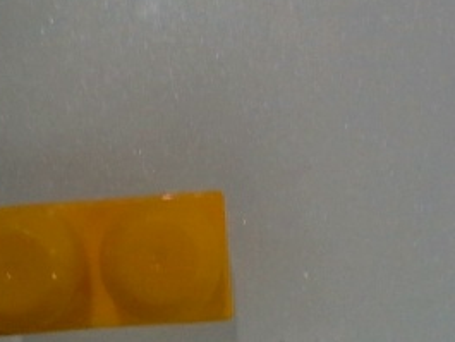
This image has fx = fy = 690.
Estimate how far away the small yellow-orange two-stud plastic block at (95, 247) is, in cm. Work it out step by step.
Physical size ~ 2.9 cm
Endpoints: (92, 201), (101, 328)
Apparent size = sqrt((101 - 92)**2 + (328 - 201)**2) = 127 px
Distance = focal length * physical size / apparent size = 690 * 2.9 / 127 = 15.8 cm
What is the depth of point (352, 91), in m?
0.225
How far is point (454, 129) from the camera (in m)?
0.222
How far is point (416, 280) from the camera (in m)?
0.212
